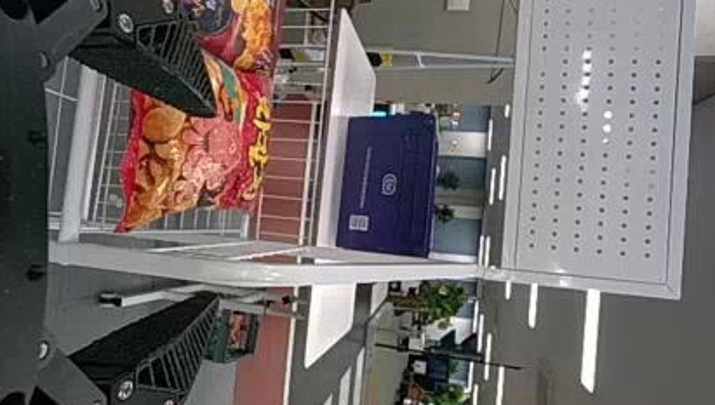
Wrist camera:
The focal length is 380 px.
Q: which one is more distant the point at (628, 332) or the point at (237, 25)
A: The point at (628, 332) is the more distant one.
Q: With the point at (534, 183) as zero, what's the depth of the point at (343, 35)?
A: The gap is 33.0 in.
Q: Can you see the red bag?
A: Yes
